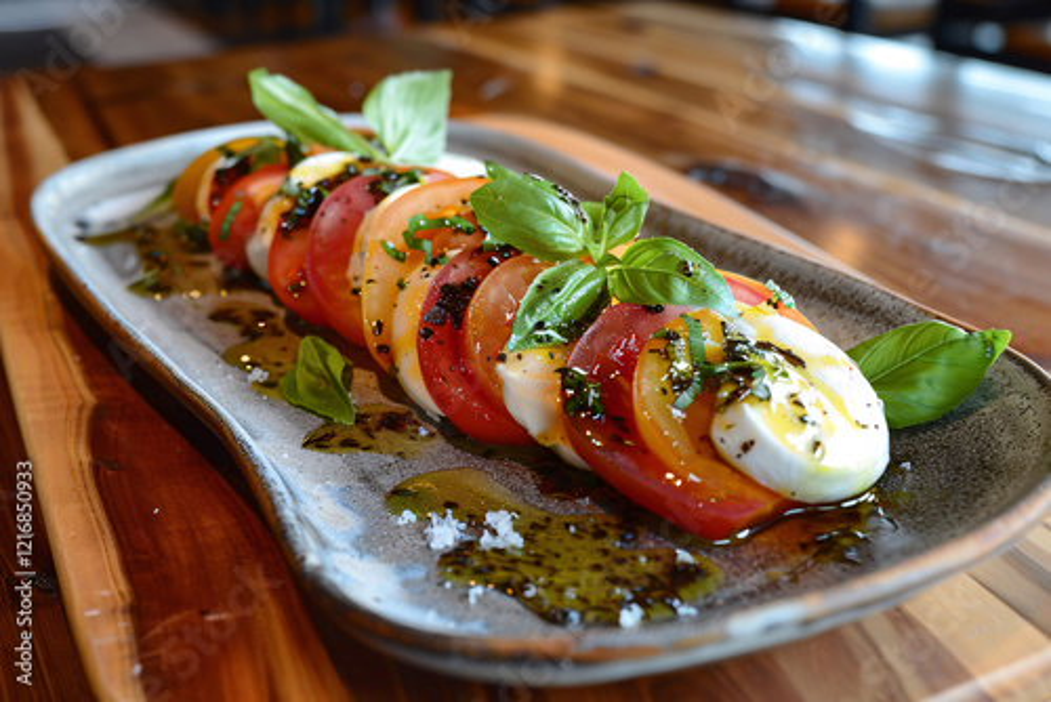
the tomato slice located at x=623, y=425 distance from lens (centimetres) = 39.8
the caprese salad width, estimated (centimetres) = 8.2
